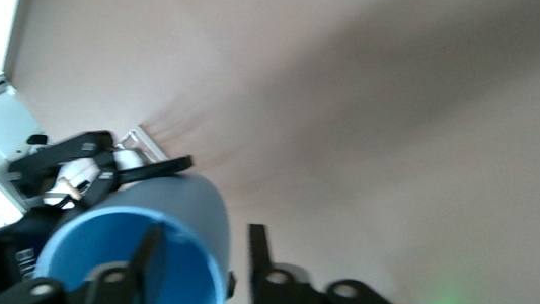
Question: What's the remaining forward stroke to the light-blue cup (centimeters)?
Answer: Roughly 3.0 cm

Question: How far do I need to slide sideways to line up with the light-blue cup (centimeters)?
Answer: Left by 1.3 cm

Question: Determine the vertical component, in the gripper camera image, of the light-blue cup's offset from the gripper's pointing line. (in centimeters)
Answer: Up by 0.7 cm

